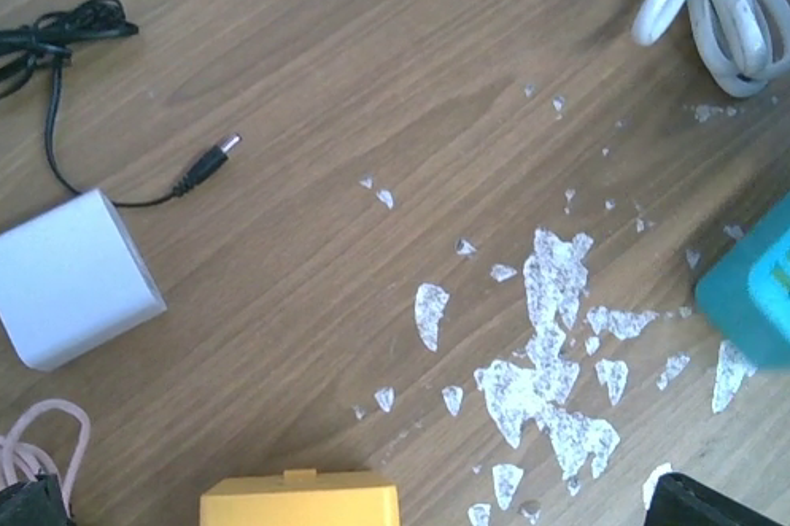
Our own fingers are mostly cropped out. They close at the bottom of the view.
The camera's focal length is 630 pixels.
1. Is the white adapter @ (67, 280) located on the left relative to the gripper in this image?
Yes
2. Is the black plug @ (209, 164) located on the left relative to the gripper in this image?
Yes
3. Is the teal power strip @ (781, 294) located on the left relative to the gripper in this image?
No
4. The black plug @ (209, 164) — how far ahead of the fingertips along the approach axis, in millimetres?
182 millimetres
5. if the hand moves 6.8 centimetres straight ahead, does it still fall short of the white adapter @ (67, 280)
Yes
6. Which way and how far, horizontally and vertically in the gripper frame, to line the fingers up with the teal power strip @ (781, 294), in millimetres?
165 millimetres right / 29 millimetres down
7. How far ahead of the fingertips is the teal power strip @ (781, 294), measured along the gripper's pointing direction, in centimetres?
14.1 centimetres
